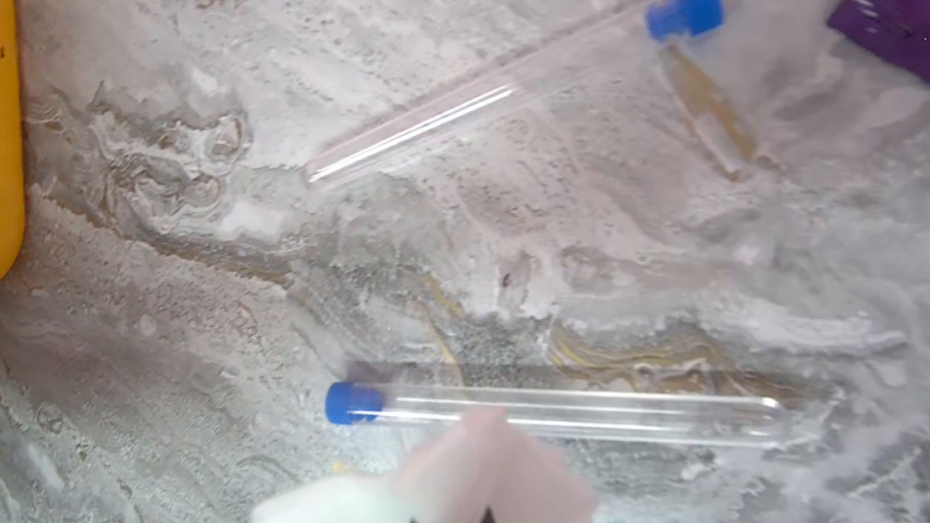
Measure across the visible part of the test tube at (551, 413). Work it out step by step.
True size ≈ 16.0 cm
Endpoints: (325, 405), (790, 423)
Size in pixels = √((790 − 325)² + (423 − 405)²) = 465 px
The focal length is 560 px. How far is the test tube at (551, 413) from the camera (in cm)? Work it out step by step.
Distance from the camera = focal length × true size / size in pixels = 560 × 16.0 / 465 = 19.3 cm
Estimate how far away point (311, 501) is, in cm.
11.6
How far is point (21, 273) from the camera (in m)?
0.31
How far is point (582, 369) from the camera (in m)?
0.20
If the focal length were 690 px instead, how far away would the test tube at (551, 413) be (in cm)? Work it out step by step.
Distance from the camera = focal length × true size / size in pixels = 690 × 16.0 / 465 = 23.7 cm
